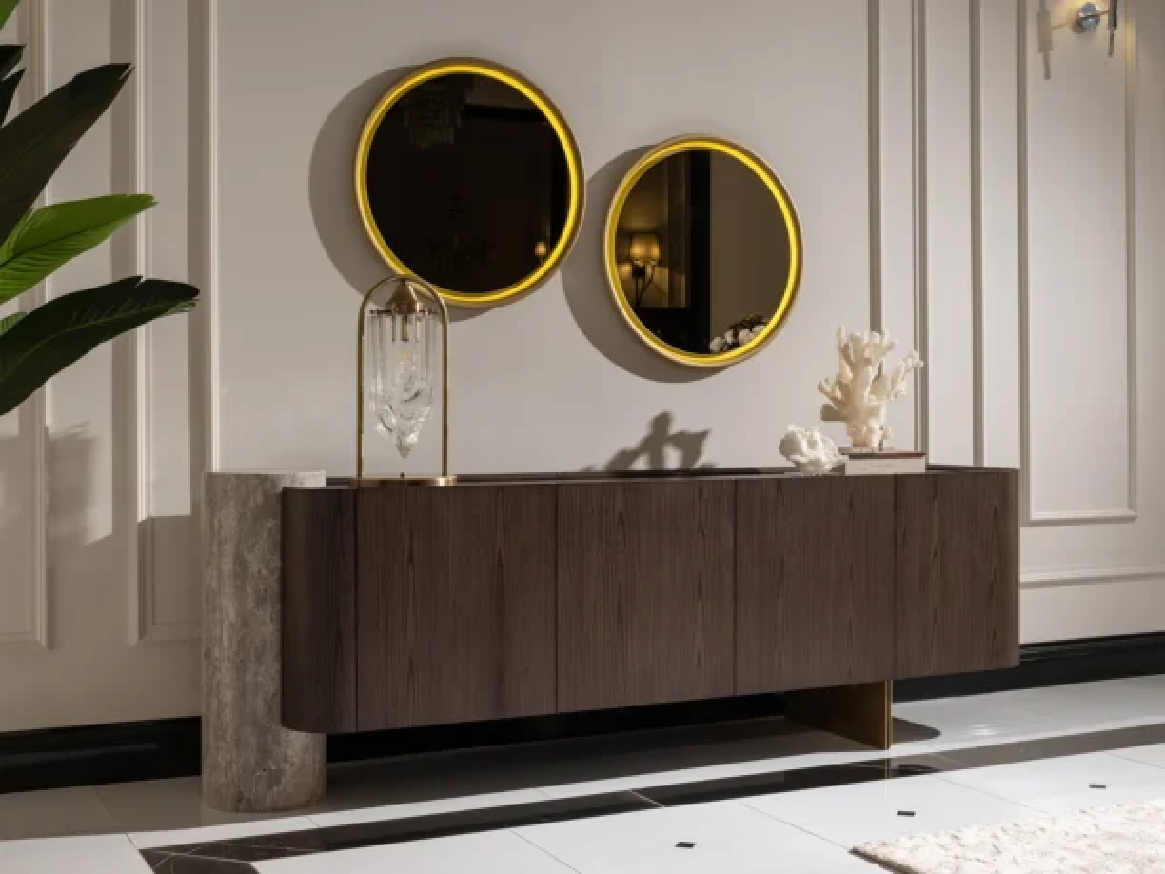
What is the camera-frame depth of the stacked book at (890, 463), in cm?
381.4
